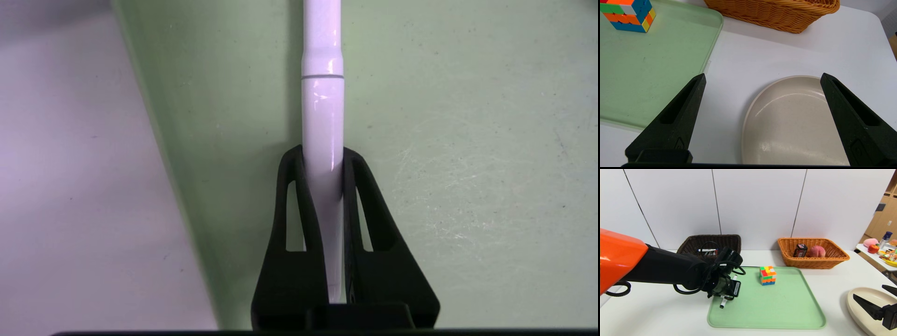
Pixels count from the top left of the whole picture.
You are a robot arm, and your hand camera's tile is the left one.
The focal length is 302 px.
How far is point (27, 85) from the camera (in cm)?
12.2
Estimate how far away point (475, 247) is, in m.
0.133
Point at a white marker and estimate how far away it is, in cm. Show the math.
Location: (321, 102)
Edges: (303, 151), (343, 151)
Size in the image = 343 − 303 = 40 px
Real size ≈ 1.5 cm
Depth = focal length × real size / size in the image = 302 × 1.5 / 40 = 11.3 cm
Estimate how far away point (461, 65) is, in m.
0.120
